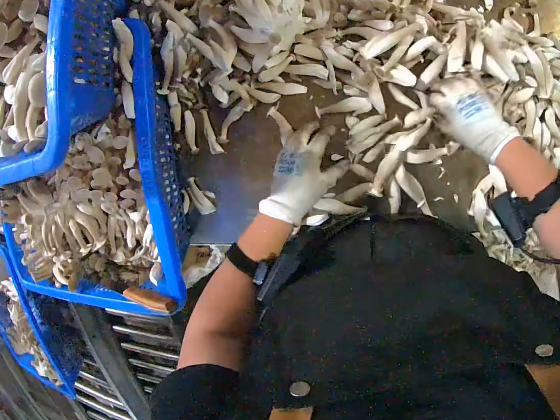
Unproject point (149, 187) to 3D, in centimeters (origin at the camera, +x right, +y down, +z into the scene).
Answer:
(-18.9, -2.9, 42.4)

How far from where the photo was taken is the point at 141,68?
39.0 cm

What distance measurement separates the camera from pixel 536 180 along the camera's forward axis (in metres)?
0.290

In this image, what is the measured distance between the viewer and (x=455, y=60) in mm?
393

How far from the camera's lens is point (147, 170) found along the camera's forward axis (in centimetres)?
42.2

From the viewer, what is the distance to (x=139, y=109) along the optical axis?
1.323 ft

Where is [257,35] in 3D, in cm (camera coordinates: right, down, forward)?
(-4.0, -25.4, 40.6)

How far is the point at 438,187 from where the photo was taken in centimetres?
49.6

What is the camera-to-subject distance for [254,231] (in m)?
0.432

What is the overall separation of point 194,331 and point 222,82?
1.302 feet

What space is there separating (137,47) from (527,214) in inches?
22.73

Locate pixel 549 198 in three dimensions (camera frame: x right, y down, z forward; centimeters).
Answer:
(32.1, -0.5, 27.2)

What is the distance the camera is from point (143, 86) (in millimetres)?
398

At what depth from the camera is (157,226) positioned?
1.407 feet
